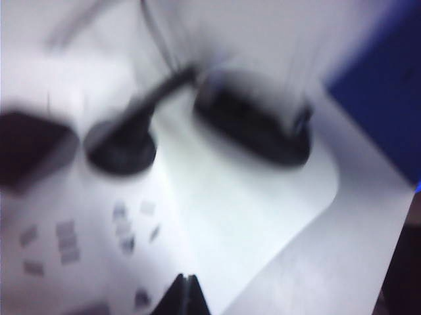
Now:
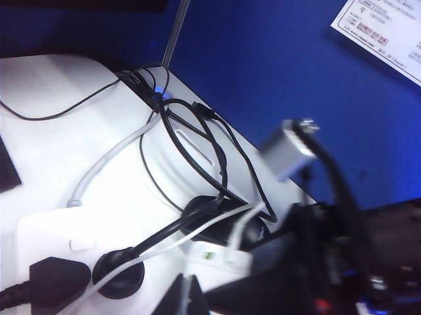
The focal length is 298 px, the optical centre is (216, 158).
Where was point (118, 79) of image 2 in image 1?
out of view
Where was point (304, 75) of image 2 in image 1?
out of view
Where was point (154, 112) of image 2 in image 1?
out of view
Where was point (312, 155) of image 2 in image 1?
moved
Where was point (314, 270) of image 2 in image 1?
moved
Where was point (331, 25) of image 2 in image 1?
out of view
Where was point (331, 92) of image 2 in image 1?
out of view
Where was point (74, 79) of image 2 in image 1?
out of view
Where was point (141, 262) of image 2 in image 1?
[151, 135]
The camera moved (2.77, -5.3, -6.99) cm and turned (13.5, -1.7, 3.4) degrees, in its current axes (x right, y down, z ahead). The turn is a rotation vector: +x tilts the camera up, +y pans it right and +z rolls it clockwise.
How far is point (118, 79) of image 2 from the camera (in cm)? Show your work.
Match in image 1: out of view, so can't triangulate
Depth ≈ 46.8 cm
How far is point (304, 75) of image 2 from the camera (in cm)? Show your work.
Match in image 1: out of view, so can't triangulate
Depth ≈ 48.4 cm
